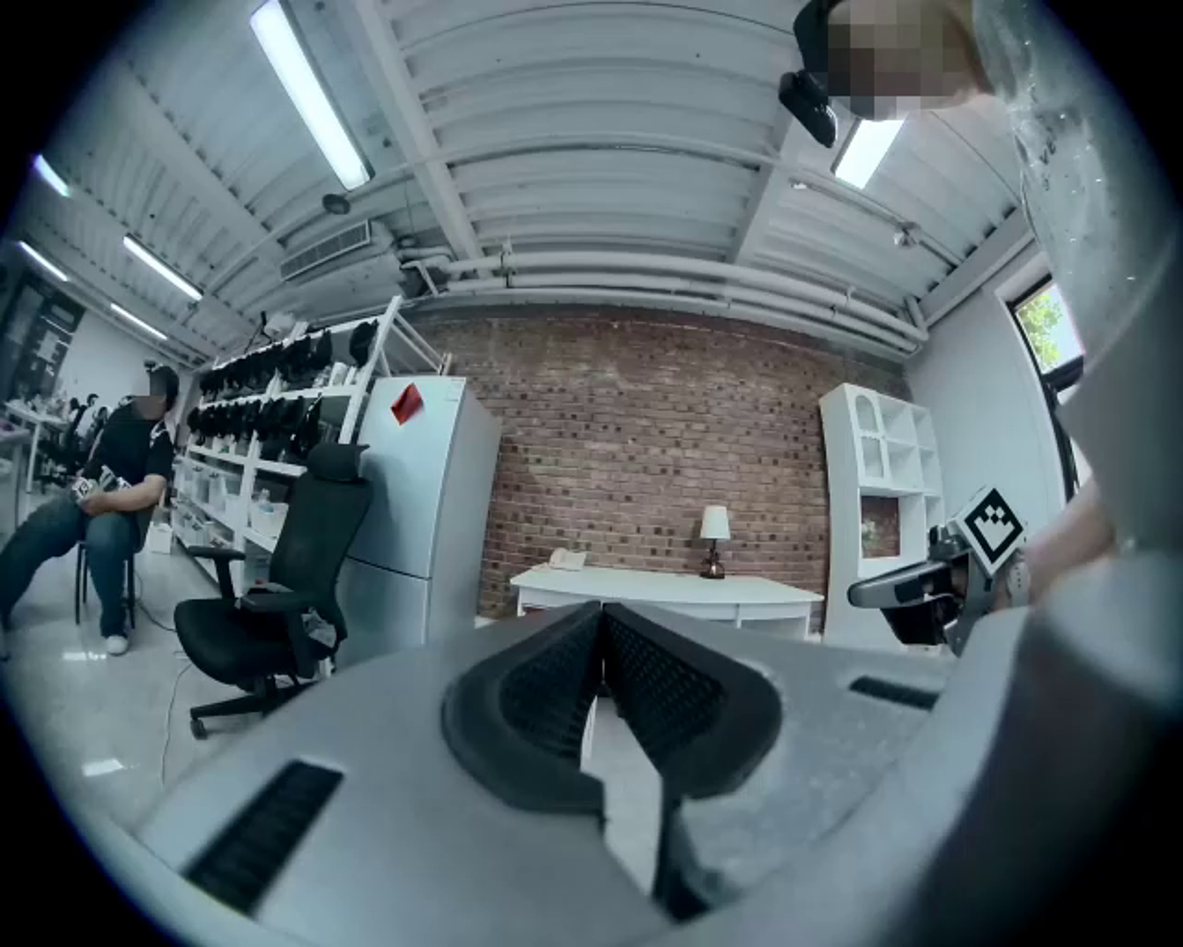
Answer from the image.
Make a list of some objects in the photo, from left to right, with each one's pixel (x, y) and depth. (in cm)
red cloth: [409, 402], 105.1 cm
white refrigerator: [411, 574], 92.6 cm
white telephone: [562, 559], 134.2 cm
table lamp: [714, 528], 136.0 cm
white desk: [734, 600], 90.2 cm

